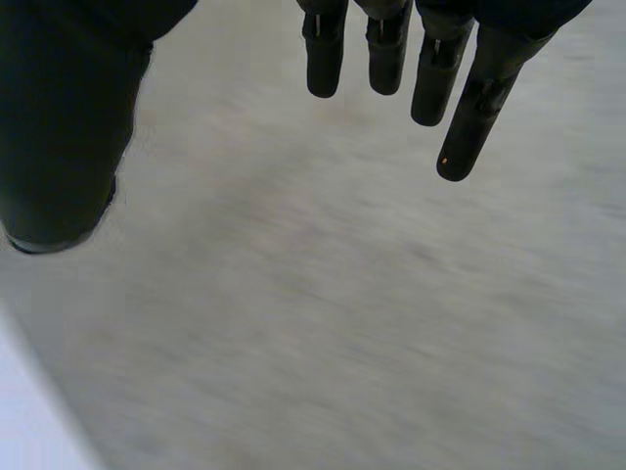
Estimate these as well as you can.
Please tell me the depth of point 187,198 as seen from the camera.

69.6 cm

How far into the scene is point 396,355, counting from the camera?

56.9 cm

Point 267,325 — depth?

60.1 cm

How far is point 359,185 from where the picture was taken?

67.7 cm

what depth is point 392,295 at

60.3 cm

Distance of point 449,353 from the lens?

56.5 cm

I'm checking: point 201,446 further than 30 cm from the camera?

yes

